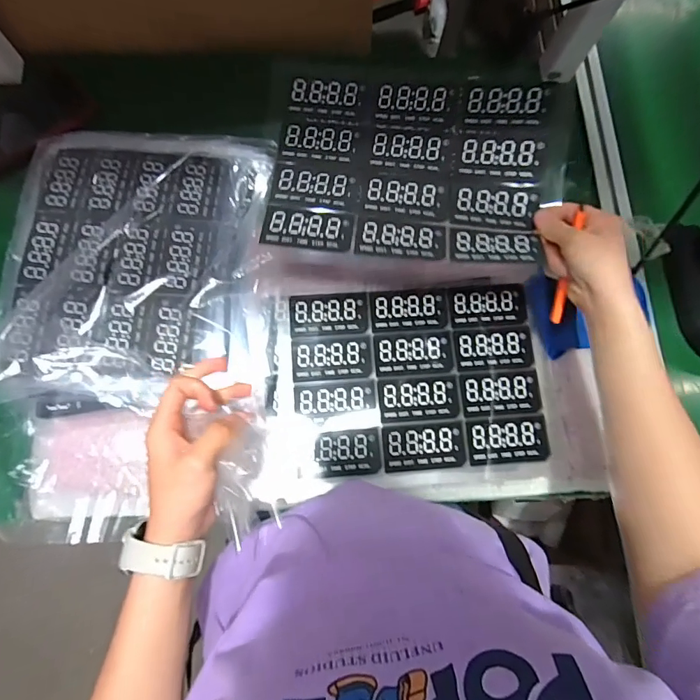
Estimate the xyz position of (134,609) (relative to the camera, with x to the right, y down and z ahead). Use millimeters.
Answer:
(-153, 183, 312)

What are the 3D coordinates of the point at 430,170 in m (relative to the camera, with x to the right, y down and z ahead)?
(0.086, -0.191, 0.459)

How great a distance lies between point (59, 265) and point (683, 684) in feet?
2.06

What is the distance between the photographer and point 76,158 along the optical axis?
526 mm

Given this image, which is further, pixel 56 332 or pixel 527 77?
pixel 527 77

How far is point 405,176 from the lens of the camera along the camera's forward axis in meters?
0.46

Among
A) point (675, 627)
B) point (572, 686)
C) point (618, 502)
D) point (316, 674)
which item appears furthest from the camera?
point (618, 502)

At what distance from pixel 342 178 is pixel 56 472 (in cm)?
42.9

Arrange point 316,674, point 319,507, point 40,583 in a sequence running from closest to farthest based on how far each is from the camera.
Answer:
1. point 316,674
2. point 319,507
3. point 40,583

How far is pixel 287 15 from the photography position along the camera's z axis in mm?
659

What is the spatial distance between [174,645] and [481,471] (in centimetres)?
32.8

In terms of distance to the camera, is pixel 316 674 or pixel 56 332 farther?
pixel 56 332

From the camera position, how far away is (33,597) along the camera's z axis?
4.737ft

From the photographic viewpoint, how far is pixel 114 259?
1.612 ft

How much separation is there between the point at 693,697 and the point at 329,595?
204 millimetres

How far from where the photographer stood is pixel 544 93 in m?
0.43

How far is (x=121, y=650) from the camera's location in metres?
0.30

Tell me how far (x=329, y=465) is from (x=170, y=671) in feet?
0.71

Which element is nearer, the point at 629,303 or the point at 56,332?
the point at 629,303

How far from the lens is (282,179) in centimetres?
45.6

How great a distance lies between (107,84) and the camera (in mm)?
519

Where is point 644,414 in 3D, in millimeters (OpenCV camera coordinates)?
(241, 52, 362)

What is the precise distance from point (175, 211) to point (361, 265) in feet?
0.76
